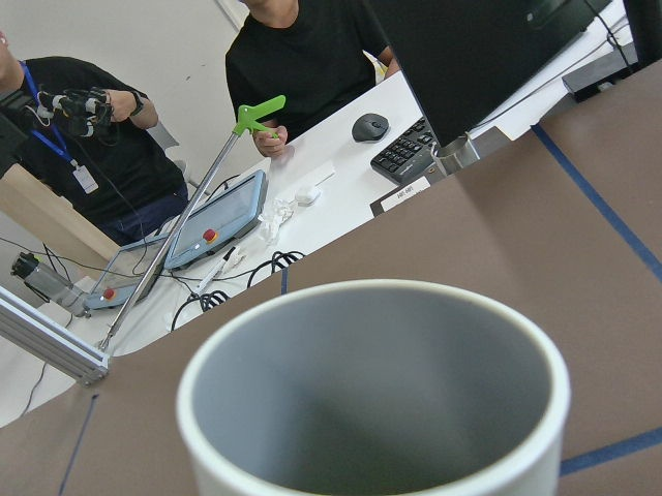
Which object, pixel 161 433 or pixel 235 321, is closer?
pixel 235 321

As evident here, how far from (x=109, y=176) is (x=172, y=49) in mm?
960

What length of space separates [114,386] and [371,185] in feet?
1.922

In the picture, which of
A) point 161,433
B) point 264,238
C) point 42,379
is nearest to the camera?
point 161,433

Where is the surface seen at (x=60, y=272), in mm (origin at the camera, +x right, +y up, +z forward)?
(-835, -80, 1468)

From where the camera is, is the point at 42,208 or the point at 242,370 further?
the point at 42,208

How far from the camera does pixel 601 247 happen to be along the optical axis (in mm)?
446

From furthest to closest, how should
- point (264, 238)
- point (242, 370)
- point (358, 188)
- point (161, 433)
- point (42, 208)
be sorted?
point (42, 208) > point (264, 238) > point (358, 188) > point (161, 433) > point (242, 370)

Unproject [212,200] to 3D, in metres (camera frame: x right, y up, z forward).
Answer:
(-0.325, 0.123, 1.297)

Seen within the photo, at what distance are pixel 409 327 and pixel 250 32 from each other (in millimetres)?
1431

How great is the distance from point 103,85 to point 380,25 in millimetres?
1353

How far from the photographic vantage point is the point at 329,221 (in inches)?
37.26

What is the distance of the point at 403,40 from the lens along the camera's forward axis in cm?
55.7

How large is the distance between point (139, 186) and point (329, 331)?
169.2 cm

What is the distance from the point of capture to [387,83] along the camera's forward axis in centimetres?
122.9

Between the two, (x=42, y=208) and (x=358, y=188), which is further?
(x=42, y=208)

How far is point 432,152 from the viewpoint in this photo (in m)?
0.678

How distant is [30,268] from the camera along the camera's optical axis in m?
1.292

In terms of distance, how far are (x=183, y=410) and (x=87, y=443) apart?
0.756 metres

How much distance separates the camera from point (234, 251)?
3.439 ft

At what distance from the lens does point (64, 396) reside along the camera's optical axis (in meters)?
0.877

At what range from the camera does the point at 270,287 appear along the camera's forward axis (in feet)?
2.368

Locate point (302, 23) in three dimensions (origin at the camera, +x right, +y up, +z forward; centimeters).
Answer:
(-8.4, 62.9, 134.6)
